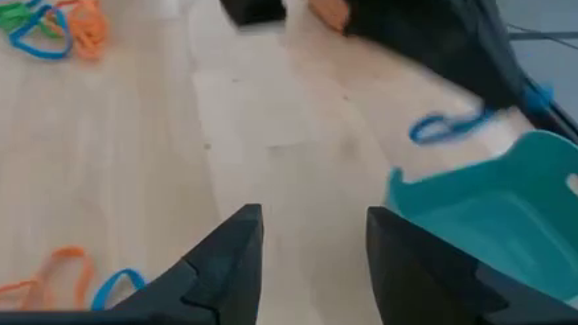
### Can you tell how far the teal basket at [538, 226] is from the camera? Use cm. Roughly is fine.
The teal basket at [538, 226] lies at roughly 31cm from the camera.

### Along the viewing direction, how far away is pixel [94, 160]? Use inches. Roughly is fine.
Relative to the camera, pixel [94, 160] sits at a depth of 12in.

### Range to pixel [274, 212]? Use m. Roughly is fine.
In camera coordinates, pixel [274, 212] has a depth of 0.29m.

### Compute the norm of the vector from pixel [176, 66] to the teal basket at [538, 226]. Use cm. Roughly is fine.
Pixel [176, 66] and the teal basket at [538, 226] sit about 32cm from each other.

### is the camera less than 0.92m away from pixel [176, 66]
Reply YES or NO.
YES

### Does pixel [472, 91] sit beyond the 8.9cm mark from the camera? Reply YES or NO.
YES

